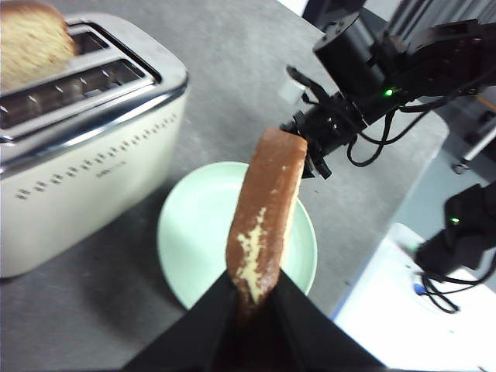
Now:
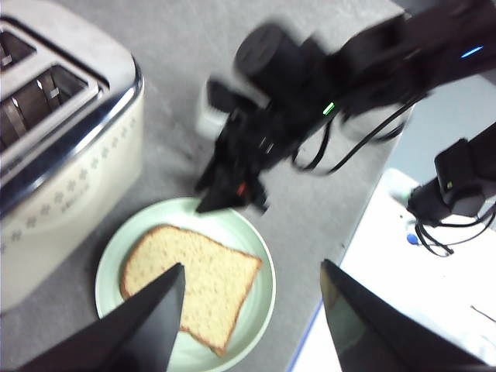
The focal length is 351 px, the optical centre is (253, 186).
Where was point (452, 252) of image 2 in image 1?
[457, 308]
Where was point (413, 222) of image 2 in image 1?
[419, 273]
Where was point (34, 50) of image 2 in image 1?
[107, 47]
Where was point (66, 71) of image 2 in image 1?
[128, 66]
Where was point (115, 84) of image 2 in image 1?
[166, 81]
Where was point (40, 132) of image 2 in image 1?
[100, 98]
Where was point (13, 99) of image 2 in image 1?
[81, 78]
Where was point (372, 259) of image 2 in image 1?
[377, 302]
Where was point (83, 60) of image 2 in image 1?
[144, 59]
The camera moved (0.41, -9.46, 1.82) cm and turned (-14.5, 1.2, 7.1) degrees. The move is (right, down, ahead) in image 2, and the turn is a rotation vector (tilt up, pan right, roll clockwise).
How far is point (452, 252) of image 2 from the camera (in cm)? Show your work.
Same point in image 1: (457, 308)
Lens distortion: small
Corrected for the turn = (457, 308) rotated by (14.5, -1.2, -7.1) degrees = (446, 190)
Disparity in y = 190 - 252 = -62 px
Pixels from centre = 190 - 186 = 4 px
Depth = (focal length × move down - pixels from centre × move ahead) / disparity = (351 × (-9.46) - 4 × 1.82) / (-62) = (-3320.46 - 7.28) / (-62) = -3327.74 / (-62) = 53.7 cm
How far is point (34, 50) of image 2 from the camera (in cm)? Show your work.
Same point in image 1: (107, 47)
Lens distortion: small
Corrected for the turn = (107, 47) rotated by (14.5, -1.2, -7.1) degrees = (52, -48)
Disparity in y = -48 - 50 = -98 px
Pixels from centre = -48 - 186 = -234 px
Depth = (focal length × move down - pixels from centre × move ahead) / disparity = (351 × (-9.46) - (-234) × 1.82) / (-98) = (-3320.46 - (-425.88)) / (-98) = -2894.58 / (-98) = 29.5 cm
